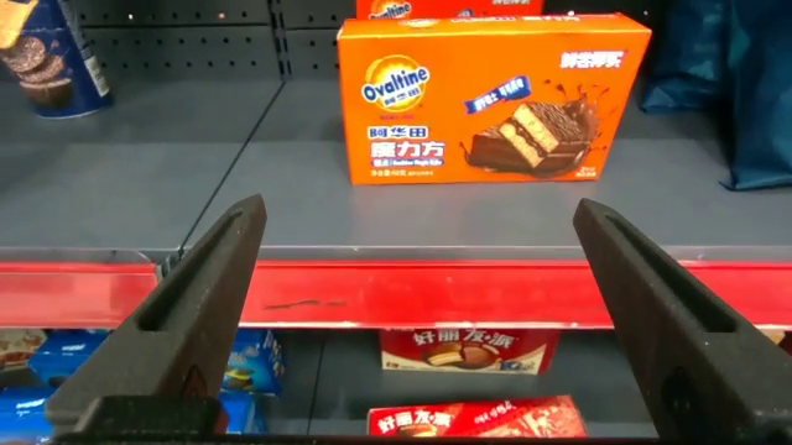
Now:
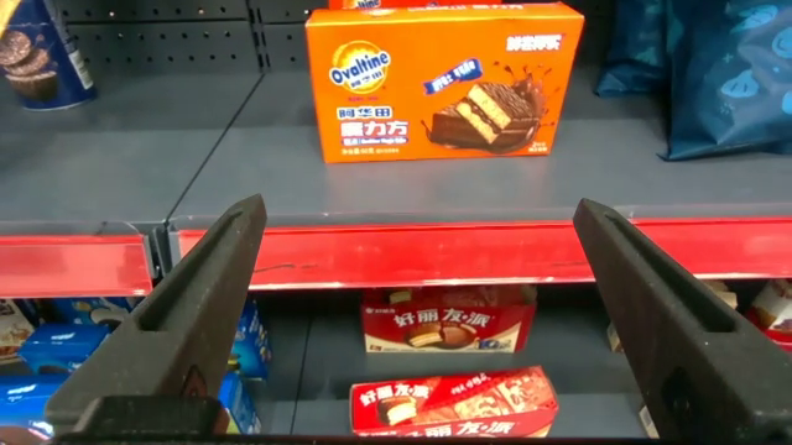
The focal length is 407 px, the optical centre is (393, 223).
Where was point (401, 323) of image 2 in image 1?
[420, 341]
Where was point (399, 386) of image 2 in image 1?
[419, 412]
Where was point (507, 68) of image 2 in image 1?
[560, 87]
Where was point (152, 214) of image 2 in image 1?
[166, 240]
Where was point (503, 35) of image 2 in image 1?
[557, 50]
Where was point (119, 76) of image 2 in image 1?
[136, 81]
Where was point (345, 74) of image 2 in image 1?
[379, 91]
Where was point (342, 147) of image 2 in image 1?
[371, 168]
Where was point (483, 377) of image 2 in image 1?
[508, 406]
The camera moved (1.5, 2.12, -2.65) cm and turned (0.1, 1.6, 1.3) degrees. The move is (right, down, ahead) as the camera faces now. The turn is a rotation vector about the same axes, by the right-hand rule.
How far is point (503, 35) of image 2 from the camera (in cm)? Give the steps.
In image 1: (557, 50)
Lens distortion: small
Without the rotation = (557, 50) rotated by (-0.1, -1.6, -1.3) degrees = (540, 49)
Parallax in x = 540 - 503 = 37 px
Pixels from centre = 540 - 393 = 147 px
Depth = (focal length * move right - pixels from centre * move ahead) / parallax = (407 * 1.5 - 147 * (-2.65)) / 37 = (610.5 - (-389.55)) / 37 = 1000.05 / 37 = 27.0 cm
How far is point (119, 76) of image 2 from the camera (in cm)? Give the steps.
In image 1: (136, 81)
Lens distortion: small
Without the rotation = (136, 81) rotated by (-0.1, -1.6, -1.3) degrees = (117, 85)
Parallax in y = 85 - 76 = 9 px, too small to triangulate
Estimated depth: about 48.8 cm
